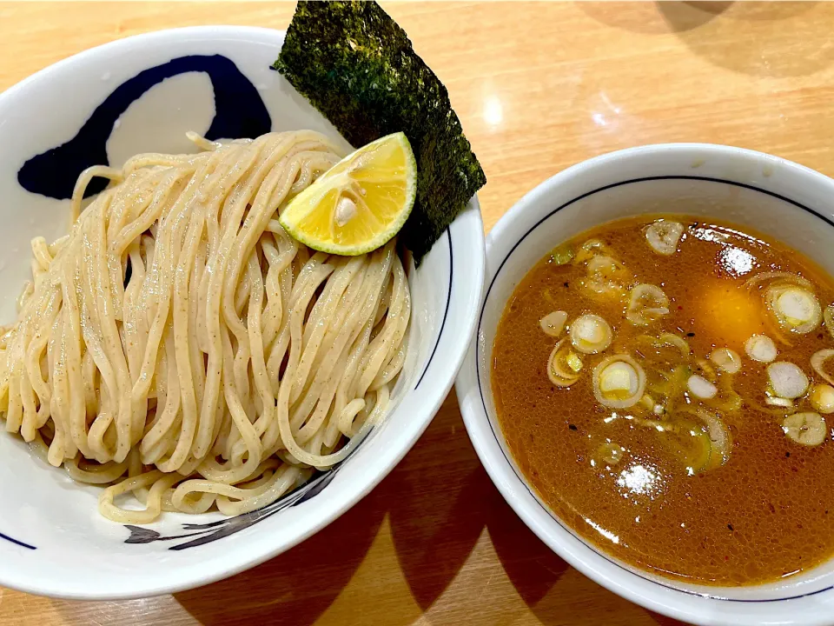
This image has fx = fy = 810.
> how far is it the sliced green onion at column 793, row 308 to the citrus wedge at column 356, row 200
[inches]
Just about 5.6 in.
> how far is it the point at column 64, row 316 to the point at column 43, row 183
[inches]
Just about 1.9 in.
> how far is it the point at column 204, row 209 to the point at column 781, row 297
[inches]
Just about 7.2 in.
